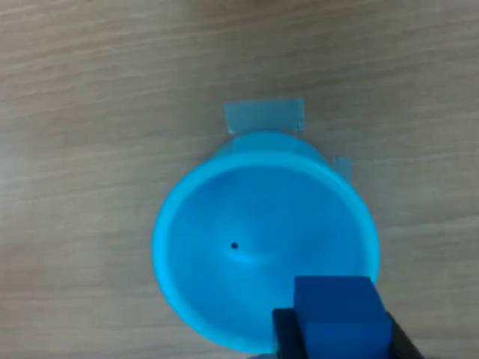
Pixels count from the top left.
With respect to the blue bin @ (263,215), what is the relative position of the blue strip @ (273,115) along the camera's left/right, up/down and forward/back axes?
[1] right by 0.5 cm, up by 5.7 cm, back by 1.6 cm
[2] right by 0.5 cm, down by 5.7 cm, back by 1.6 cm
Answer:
[1]
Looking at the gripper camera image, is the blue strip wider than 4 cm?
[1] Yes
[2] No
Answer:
[2]
